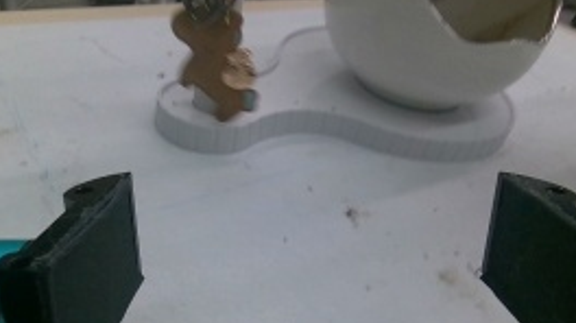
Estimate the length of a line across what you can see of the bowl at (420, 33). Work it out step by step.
Real size ≈ 13.2 cm
Opposite edges: (326, 21), (555, 21)
Apparent size = 555 - 326 = 229 px
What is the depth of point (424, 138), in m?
0.273
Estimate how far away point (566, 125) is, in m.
0.359
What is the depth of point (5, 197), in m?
0.197
